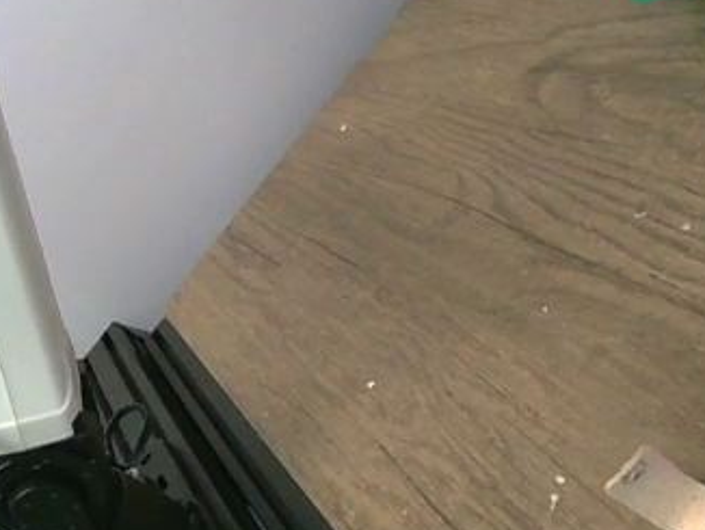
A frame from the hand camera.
Between the point at x=636, y=310 and the point at x=357, y=70, the one closer to the camera is the point at x=636, y=310.
Seen from the camera, the point at x=197, y=243 lies at a depth of 76 centimetres.
Of the point at x=647, y=332 and the point at x=331, y=29, the one farther from the camera is the point at x=331, y=29.
The distance between the lens and the point at x=485, y=511 is 37 centimetres.
